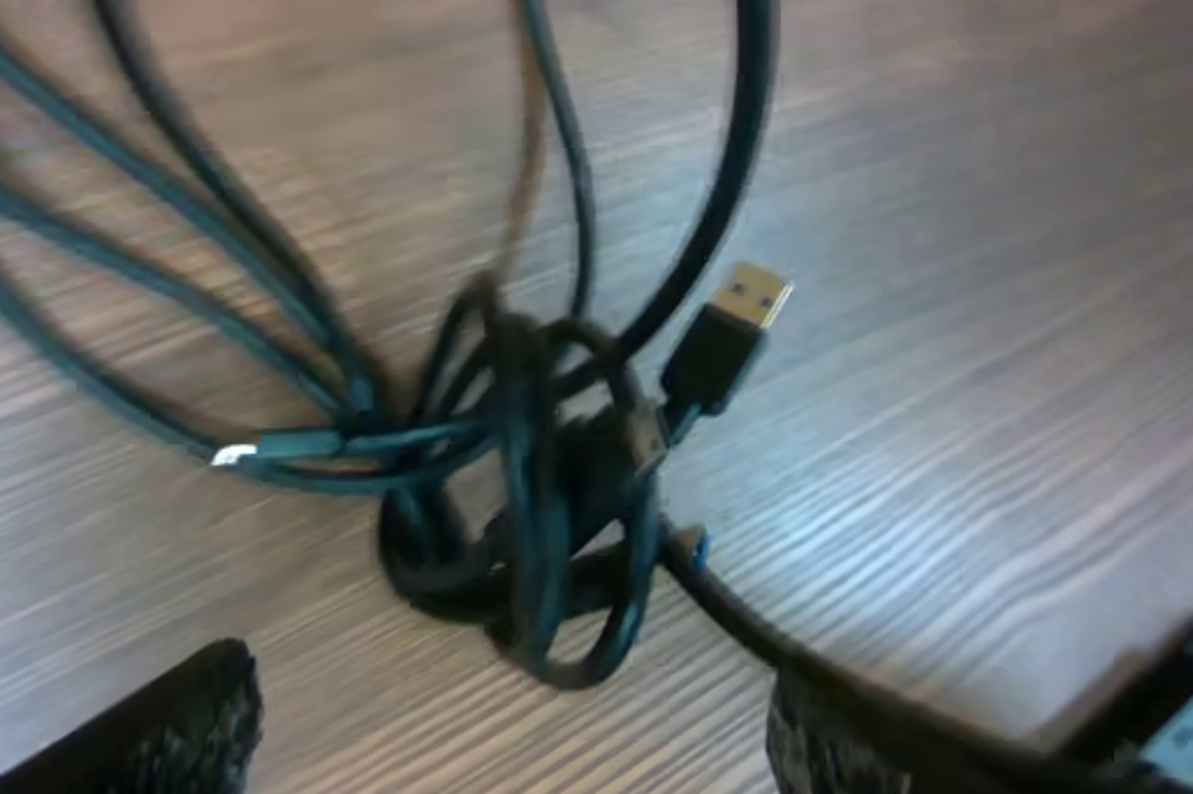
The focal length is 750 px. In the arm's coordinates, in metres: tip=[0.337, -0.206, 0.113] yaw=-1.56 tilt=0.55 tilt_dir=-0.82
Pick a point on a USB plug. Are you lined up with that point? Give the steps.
USB plug: at (730, 336)
Going straight down, the gripper lands at: (334, 499)
Error right in the picture ≈ 0.062 m
Error up in the picture ≈ 0.044 m
Picture right, in the arm's axes = (cos(yaw), sin(yaw)) = (cos(-1.56), sin(-1.56)) = (0.011, -1.000)
Picture up, in the arm's axes = (-sin(yaw), cos(yaw)) = (1.000, 0.011)
Move = error right · picture right + error up · picture up = 0.062 · (0.011, -1.000) + 0.044 · (1.000, 0.011) = (0.045, -0.062) m
New position = tip + move = (0.337, -0.206) + (0.045, -0.062) = (0.382, -0.268) m
Distance to move = √(0.045² + (-0.062)²) = 0.077 m
Lined up (within 0.02 m)? 0.077 ≥ 0.02, so no
